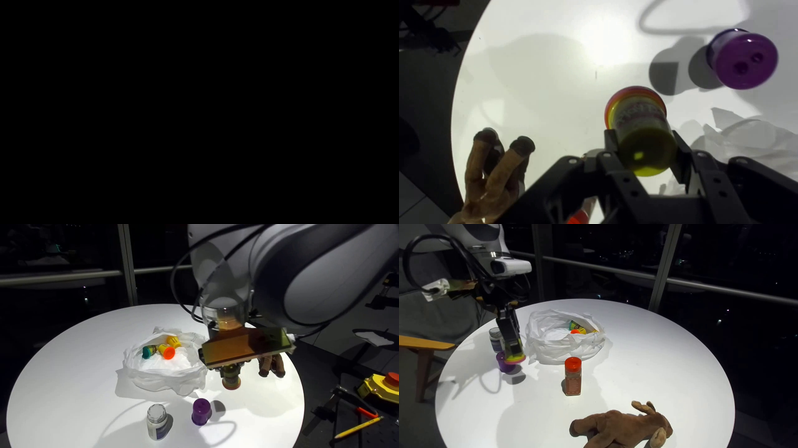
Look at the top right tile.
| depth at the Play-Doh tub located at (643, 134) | 144 millimetres |
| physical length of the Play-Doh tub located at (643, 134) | 72 millimetres |
